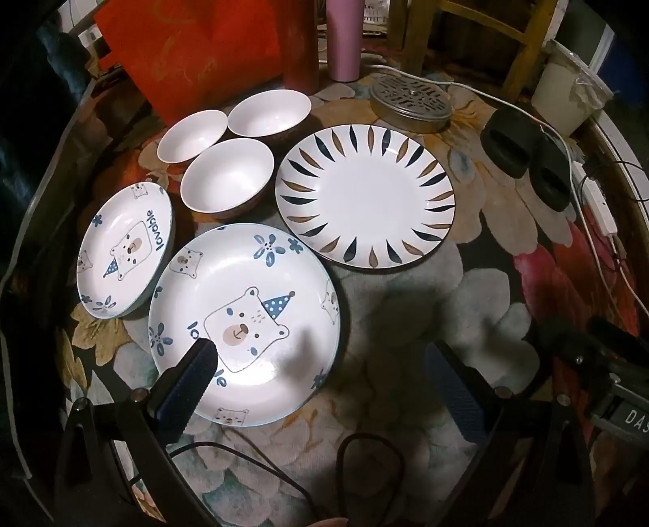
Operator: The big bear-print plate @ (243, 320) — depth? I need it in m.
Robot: 0.229 m
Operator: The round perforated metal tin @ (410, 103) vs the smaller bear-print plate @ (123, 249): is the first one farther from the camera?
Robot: Yes
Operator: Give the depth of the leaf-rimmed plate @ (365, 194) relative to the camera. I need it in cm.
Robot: 27.9 cm
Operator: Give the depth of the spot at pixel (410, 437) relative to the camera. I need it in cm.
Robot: 19.4 cm
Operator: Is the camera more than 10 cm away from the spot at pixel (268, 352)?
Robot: Yes
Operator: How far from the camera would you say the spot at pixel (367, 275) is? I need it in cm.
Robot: 25.0 cm
